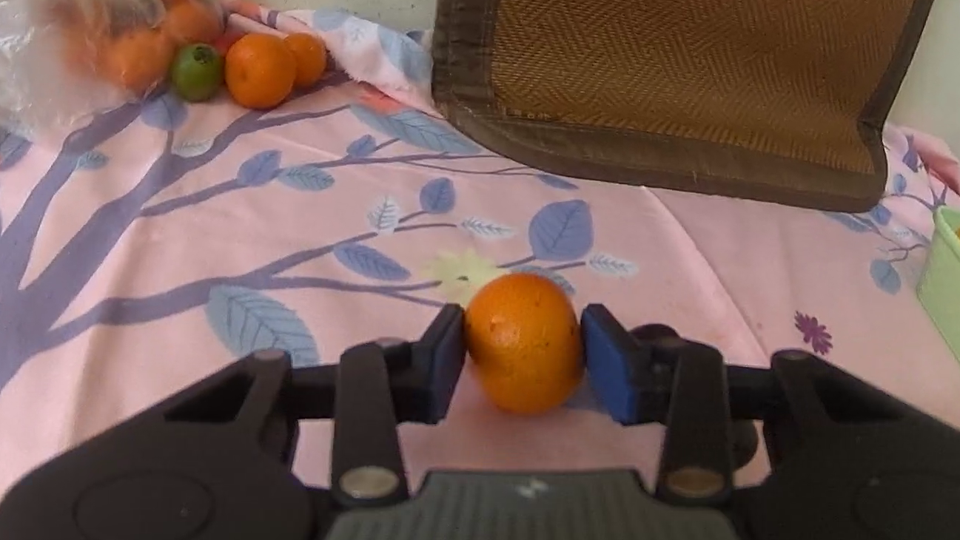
Calling sorted(objects, key=lambda o: o.y) on pixel coordinates with y pointing down, which is last, the green fruit at pixel 197,72 or the orange at pixel 522,352? Return JSON. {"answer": "the orange"}
A point one quarter of the way from the green fruit at pixel 197,72 toward the orange at pixel 522,352 lies on which side of the green fruit at pixel 197,72, right or left? Return JSON. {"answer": "right"}
In the OpenGL convention, where the camera looks down the negative z axis, which object has a z value nearer to zero, the green fruit at pixel 197,72 or the orange at pixel 522,352? Return JSON. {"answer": "the orange"}
If a cover slid in from the right edge of the image, would the green fruit at pixel 197,72 be hidden before or after the orange at pixel 522,352? Return JSON. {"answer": "after"}
Subtracting the camera distance of the green fruit at pixel 197,72 from that of the orange at pixel 522,352, is the result positive or negative? Return JSON. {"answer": "negative"}
